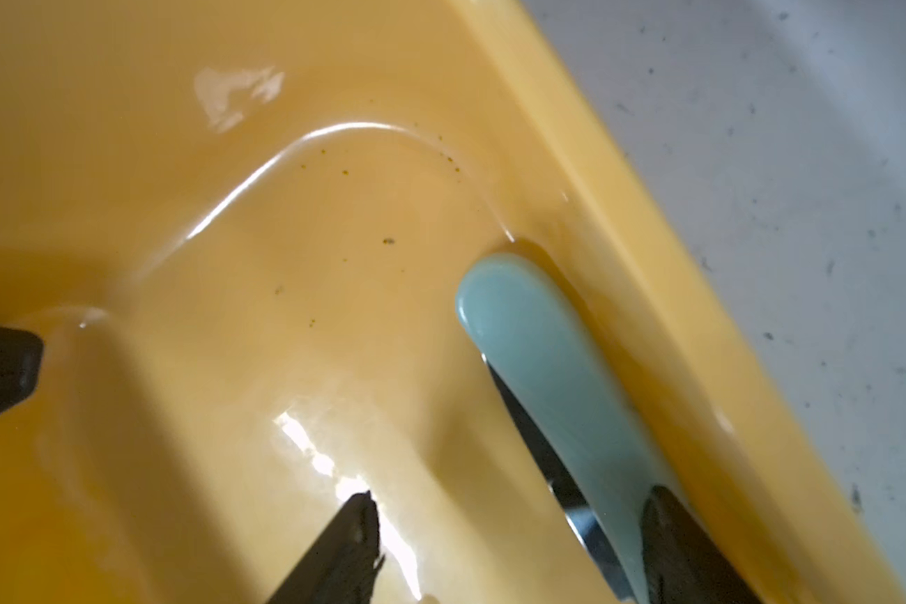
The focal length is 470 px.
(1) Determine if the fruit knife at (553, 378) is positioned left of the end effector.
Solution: nope
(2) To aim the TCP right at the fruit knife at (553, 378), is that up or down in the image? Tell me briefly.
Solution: Up in the wrist-cam view.
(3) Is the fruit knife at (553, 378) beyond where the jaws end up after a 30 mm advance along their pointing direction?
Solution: nope
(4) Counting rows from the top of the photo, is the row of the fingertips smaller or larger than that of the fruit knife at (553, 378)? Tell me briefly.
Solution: The row number is larger for the fingertips.
